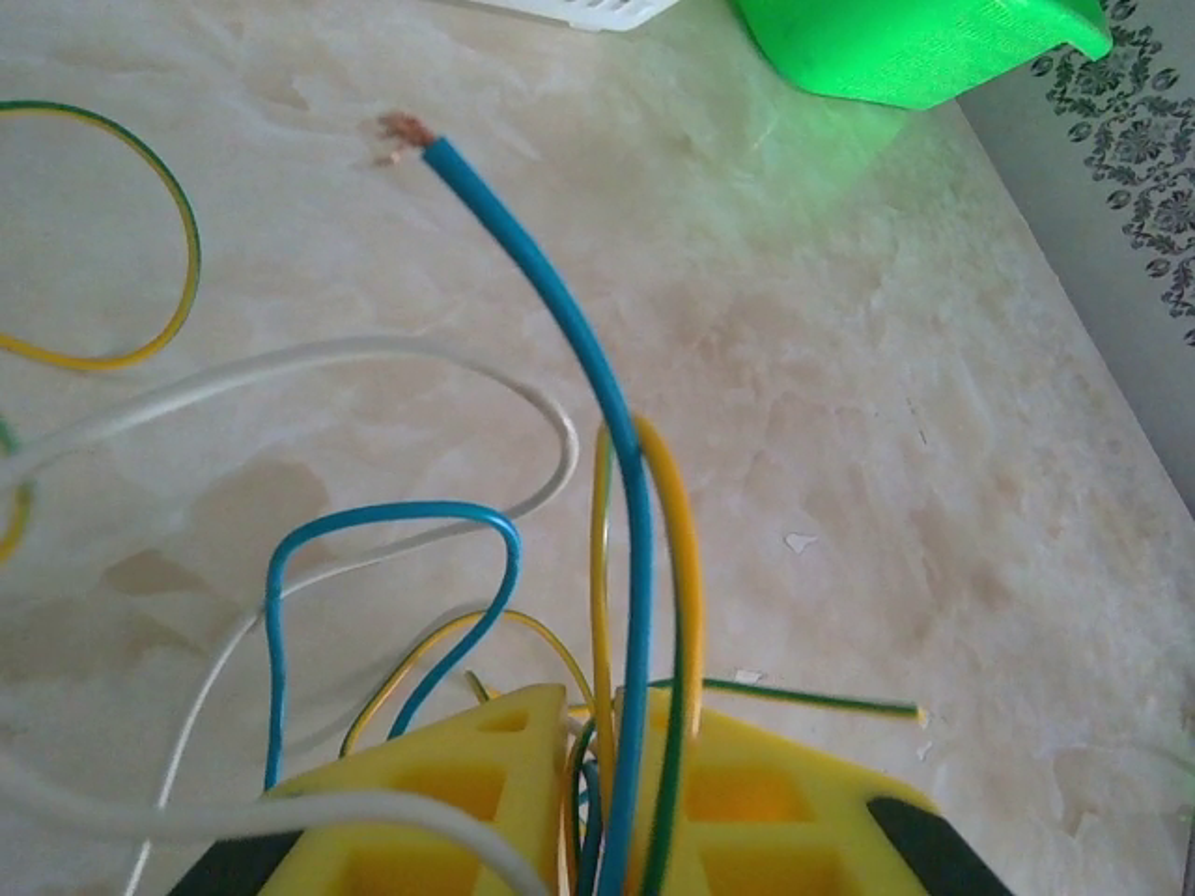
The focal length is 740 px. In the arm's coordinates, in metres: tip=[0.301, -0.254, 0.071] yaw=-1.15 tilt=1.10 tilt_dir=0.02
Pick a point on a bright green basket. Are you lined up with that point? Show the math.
Bright green basket: pixel (910, 55)
Where the gripper would land if lowered straight down: (400, 762)
Offset right in the picture ≈ 0.174 m
Offset up in the picture ≈ 0.303 m
Picture right, in the arm's axes = (cos(yaw), sin(yaw)) = (cos(-1.15), sin(-1.15)) = (0.408, -0.913)
Picture up, in the arm's axes = (-sin(yaw), cos(yaw)) = (0.913, 0.408)
Move = offset right × picture right + offset up × picture up = 0.174 × (0.408, -0.913) + 0.303 × (0.913, 0.408) = (0.348, -0.035) m
Goal = tip + move = (0.301, -0.254) + (0.348, -0.035) = (0.649, -0.289) m
Length of the move = √(0.348² + (-0.035)²) = 0.350 m
Lined up (within 0.02 m)? 0.350 ≥ 0.02, so no
